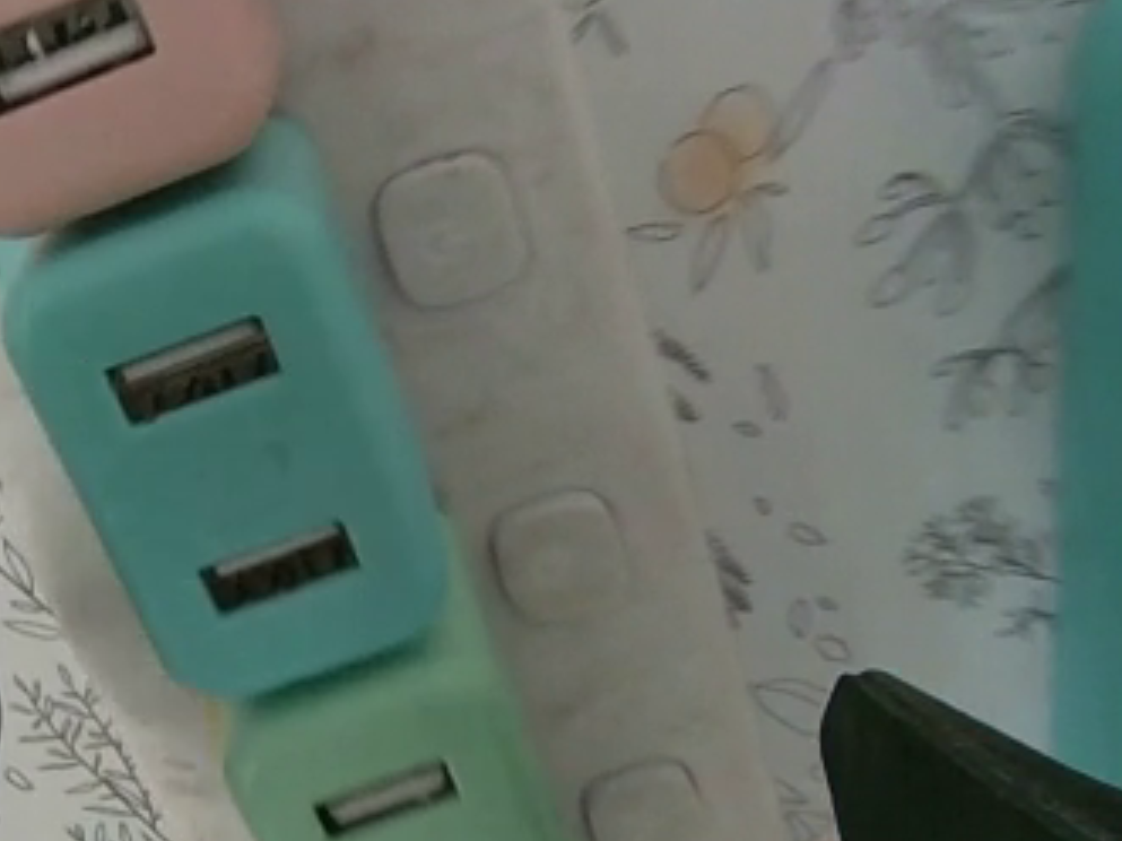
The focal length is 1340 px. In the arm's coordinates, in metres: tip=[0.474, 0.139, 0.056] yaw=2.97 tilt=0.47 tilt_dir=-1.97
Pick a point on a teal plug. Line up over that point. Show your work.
Teal plug: pixel (191, 337)
Spot straight below the gripper: (404, 691)
Offset right in the image ≈ -0.019 m
Offset up in the image ≈ 0.050 m
Image right, in the arm's axes = (cos(yaw), sin(yaw)) = (cos(2.97), sin(2.97)) = (-0.985, 0.171)
Image up, in the arm's axes = (-sin(yaw), cos(yaw)) = (-0.171, -0.985)
Move = offset right × image right + offset up × image up = -0.019 × (-0.985, 0.171) + 0.050 × (-0.171, -0.985) = (0.010, -0.052) m
New position = tip + move = (0.474, 0.139) + (0.010, -0.052) = (0.484, 0.087) m
Distance to move = √(0.010² + (-0.052)²) = 0.053 m
Already lined up (within 0.02 m)? 0.053 ≥ 0.02, so no
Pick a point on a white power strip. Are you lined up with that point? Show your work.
White power strip: pixel (672, 805)
Spot straight below the gripper: (404, 691)
Offset right in the image ≈ 0.038 m
Offset up in the image ≈ -0.030 m
Image right, in the arm's axes = (cos(yaw), sin(yaw)) = (cos(2.97), sin(2.97)) = (-0.985, 0.171)
Image up, in the arm's axes = (-sin(yaw), cos(yaw)) = (-0.171, -0.985)
Move = offset right × image right + offset up × image up = 0.038 × (-0.985, 0.171) + (-0.030) × (-0.171, -0.985) = (-0.032, 0.036) m
New position = tip + move = (0.474, 0.139) + (-0.032, 0.036) = (0.442, 0.175) m
Distance to move = √((-0.032)² + 0.036²) = 0.048 m
Lined up (within 0.02 m)? 0.048 ≥ 0.02, so no
